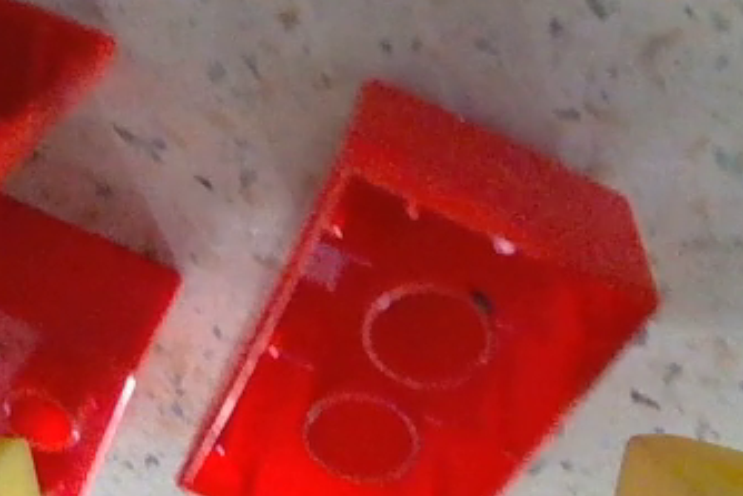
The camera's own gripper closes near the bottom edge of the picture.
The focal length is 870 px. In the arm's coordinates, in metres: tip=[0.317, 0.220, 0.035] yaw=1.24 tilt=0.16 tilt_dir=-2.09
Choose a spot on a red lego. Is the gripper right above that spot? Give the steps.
Red lego: pixel (466, 283)
Where the gripper would land: (327, 471)
Error right in the picture ≈ 0.013 m
Error up in the picture ≈ 0.024 m
Picture right, in the arm's axes = (cos(yaw), sin(yaw)) = (cos(1.24), sin(1.24)) = (0.325, 0.946)
Picture up, in the arm's axes = (-sin(yaw), cos(yaw)) = (-0.946, 0.325)
Move = error right × picture right + error up × picture up = 0.013 × (0.325, 0.946) + 0.024 × (-0.946, 0.325) = (-0.018, 0.020) m
Goal = tip + move = (0.317, 0.220) + (-0.018, 0.020) = (0.299, 0.240) m
Distance to move = √((-0.018)² + 0.020²) = 0.027 m
Lined up (within 0.02 m)? 0.027 ≥ 0.02, so no
